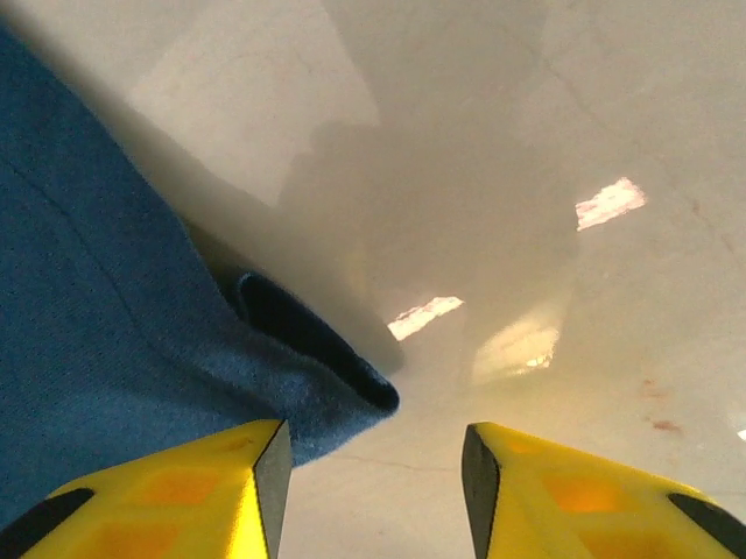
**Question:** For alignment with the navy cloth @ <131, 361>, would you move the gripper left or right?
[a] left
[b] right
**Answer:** a

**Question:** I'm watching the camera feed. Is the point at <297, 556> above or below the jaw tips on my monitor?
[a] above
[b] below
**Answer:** b

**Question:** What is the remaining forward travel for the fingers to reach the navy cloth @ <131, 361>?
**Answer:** 14 millimetres.

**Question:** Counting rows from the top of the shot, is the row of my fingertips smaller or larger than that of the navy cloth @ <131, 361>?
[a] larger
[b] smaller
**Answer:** a

